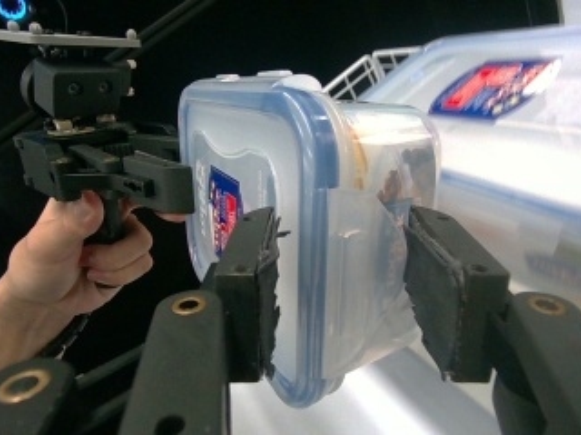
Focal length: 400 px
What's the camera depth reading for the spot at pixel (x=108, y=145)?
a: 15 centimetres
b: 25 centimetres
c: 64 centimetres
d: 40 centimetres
b: 25 centimetres
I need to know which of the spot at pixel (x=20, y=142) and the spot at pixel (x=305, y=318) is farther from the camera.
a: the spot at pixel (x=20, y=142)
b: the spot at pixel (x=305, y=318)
a: the spot at pixel (x=20, y=142)
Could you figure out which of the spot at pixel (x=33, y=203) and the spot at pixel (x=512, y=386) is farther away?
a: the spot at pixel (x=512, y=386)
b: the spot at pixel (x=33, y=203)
b: the spot at pixel (x=33, y=203)
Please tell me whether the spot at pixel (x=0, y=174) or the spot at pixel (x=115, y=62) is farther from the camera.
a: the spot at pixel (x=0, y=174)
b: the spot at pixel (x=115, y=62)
a: the spot at pixel (x=0, y=174)
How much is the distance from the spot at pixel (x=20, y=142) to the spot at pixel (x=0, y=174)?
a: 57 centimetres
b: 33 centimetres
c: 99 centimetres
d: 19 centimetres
c: 99 centimetres
